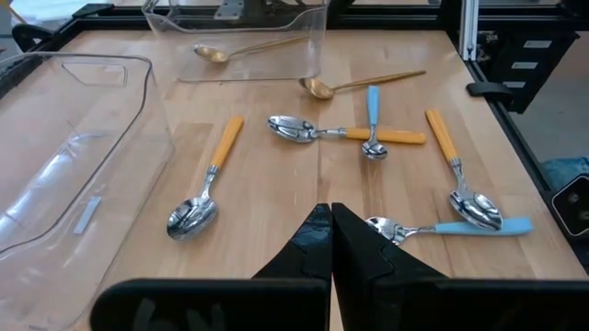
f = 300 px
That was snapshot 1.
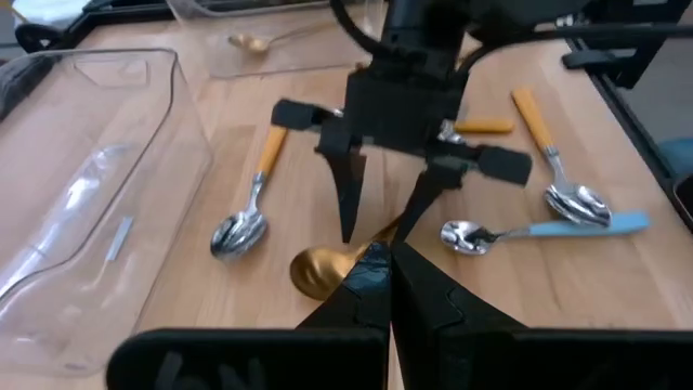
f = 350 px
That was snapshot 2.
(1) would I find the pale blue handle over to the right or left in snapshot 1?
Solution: right
